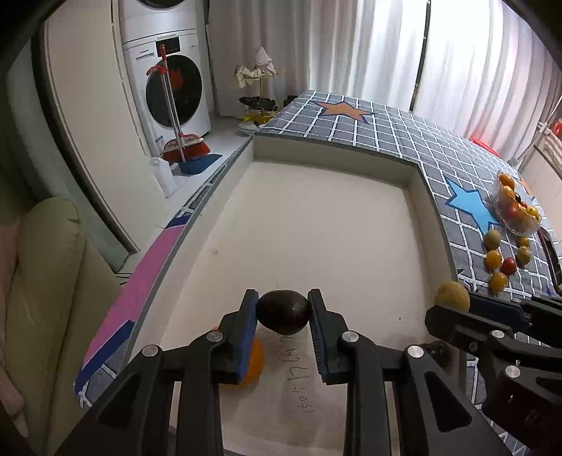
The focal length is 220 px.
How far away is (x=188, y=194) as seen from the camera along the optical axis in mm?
1052

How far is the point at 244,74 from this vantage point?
1058 millimetres

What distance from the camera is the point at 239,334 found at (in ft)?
0.261

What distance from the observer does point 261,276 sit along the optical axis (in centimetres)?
16.1

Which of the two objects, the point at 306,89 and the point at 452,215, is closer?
the point at 452,215

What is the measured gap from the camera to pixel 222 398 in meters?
0.105

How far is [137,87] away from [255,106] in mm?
832

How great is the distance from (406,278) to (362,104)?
0.498 meters

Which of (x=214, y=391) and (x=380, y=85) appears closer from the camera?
(x=214, y=391)

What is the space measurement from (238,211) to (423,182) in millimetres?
201

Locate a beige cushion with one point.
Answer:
(42, 298)

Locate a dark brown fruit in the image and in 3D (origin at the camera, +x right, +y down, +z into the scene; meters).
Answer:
[283, 311], at (0.000, 0.035, 0.102)

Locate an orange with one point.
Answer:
(251, 368)

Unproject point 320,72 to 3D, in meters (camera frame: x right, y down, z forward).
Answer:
(0.262, -1.175, 1.178)

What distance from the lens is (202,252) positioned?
0.570ft

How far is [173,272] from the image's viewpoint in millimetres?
139

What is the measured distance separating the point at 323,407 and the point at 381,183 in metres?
0.237

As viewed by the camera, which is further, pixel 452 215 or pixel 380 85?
pixel 380 85

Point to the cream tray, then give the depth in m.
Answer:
(316, 225), 0.194 m

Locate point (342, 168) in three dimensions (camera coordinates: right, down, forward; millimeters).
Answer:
(70, -84, 241)

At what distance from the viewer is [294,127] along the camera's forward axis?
33.4 cm
